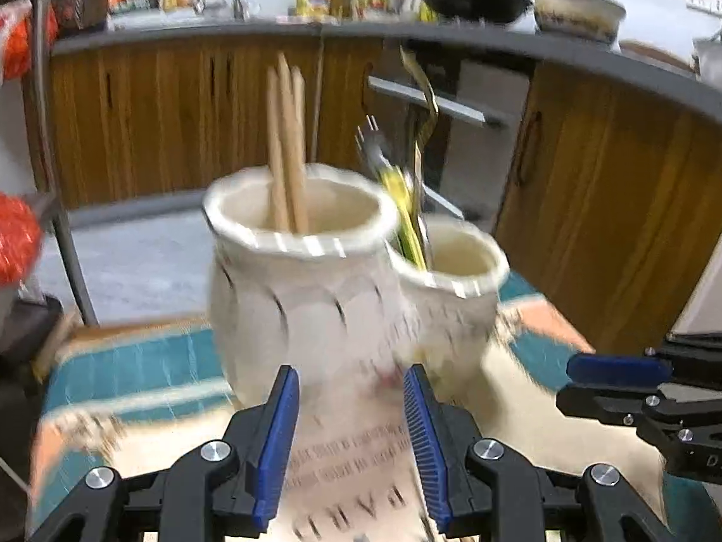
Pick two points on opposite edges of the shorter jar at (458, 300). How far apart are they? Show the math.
Actual span ≈ 10.7 cm
Opposite edges: (439, 214), (475, 375)
Apparent span = √((475 - 439)² + (375 - 214)²) = 165 px
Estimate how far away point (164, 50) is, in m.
1.13
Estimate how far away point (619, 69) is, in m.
0.39
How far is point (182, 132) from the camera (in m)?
1.35
